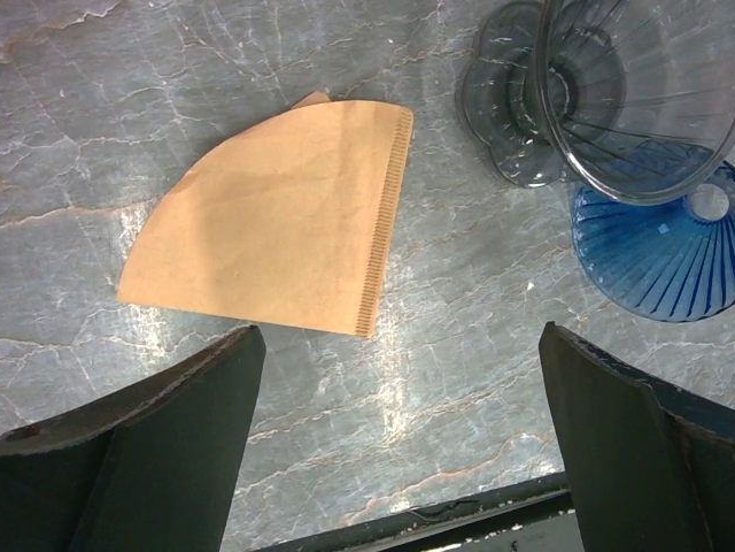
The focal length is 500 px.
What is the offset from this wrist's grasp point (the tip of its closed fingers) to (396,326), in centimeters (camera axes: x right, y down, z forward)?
(0.5, 0.7, 11.2)

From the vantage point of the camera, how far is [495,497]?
300 millimetres

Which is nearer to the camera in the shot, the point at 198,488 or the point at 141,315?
the point at 198,488

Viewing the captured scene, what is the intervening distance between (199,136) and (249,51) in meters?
0.044

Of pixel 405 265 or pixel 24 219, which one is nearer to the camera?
pixel 24 219

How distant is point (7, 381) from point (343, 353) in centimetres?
14.6

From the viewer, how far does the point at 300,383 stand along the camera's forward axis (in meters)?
0.254

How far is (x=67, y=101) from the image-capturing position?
210mm

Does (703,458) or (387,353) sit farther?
(387,353)

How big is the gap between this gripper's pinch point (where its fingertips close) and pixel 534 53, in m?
0.111

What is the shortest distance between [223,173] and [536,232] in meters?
0.167

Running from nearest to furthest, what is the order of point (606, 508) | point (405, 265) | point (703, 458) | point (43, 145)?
point (703, 458) → point (606, 508) → point (43, 145) → point (405, 265)

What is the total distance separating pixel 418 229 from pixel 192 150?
4.41 inches

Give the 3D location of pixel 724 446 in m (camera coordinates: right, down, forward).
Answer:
(0.047, 0.023, 0.061)

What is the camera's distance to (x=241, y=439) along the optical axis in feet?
0.430

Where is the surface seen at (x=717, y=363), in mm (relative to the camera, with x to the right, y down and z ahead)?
(243, 61, 324)

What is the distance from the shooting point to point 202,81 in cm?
22.0

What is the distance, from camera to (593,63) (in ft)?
0.775

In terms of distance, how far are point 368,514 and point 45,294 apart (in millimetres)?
194

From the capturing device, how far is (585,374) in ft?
0.361

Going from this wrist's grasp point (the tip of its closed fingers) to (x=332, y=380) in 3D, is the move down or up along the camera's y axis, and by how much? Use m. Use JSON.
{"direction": "down", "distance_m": 0.035}

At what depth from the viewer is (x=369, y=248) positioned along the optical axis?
0.247 m

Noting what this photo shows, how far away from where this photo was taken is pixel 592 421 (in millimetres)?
106

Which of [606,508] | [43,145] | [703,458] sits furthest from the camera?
[43,145]

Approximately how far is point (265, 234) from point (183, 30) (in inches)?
3.61

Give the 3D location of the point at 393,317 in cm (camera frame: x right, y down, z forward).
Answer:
(1.4, 2.2, 26.0)

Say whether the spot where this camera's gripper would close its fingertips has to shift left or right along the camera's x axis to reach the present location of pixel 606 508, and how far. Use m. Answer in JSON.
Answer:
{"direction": "right", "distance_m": 0.039}
